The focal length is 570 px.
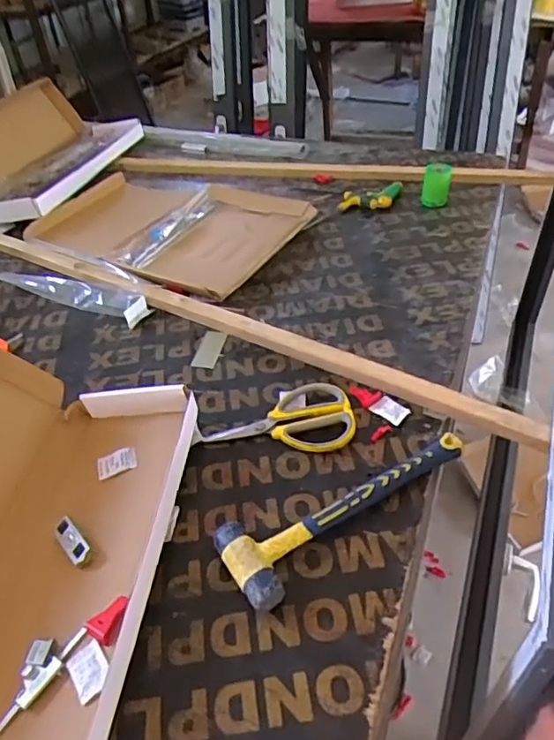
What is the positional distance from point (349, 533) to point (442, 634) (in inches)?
35.17

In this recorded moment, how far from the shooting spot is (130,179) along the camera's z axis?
3.738ft

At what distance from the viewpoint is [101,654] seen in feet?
1.40

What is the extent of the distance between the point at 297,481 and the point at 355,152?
34.00 inches

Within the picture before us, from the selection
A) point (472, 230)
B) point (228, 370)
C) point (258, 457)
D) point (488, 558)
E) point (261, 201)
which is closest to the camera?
point (258, 457)

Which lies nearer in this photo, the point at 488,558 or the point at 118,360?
the point at 118,360

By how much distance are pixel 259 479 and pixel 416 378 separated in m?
0.21

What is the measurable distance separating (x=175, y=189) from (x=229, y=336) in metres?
0.49

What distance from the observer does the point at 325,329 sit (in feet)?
2.44

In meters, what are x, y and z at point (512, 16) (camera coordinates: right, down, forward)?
(0.656, -0.982, 1.582)

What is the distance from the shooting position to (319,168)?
110.6 centimetres

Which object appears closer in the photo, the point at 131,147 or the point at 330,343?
the point at 330,343

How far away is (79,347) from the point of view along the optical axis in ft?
2.46

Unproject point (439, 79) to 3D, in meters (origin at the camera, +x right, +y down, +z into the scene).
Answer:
(0.525, -0.938, 1.837)

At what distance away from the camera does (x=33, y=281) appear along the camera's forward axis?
0.84 metres

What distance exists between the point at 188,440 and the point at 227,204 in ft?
1.88

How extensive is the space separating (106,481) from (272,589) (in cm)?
21.3

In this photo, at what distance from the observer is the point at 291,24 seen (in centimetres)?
173.0

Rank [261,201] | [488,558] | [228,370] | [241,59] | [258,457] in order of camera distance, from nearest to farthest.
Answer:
[258,457] → [228,370] → [261,201] → [488,558] → [241,59]

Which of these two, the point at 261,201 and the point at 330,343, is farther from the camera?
the point at 261,201

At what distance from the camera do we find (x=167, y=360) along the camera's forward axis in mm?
718

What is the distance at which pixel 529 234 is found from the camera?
8.742 ft

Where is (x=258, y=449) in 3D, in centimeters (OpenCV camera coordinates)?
(-1.9, 8.3, 59.9)
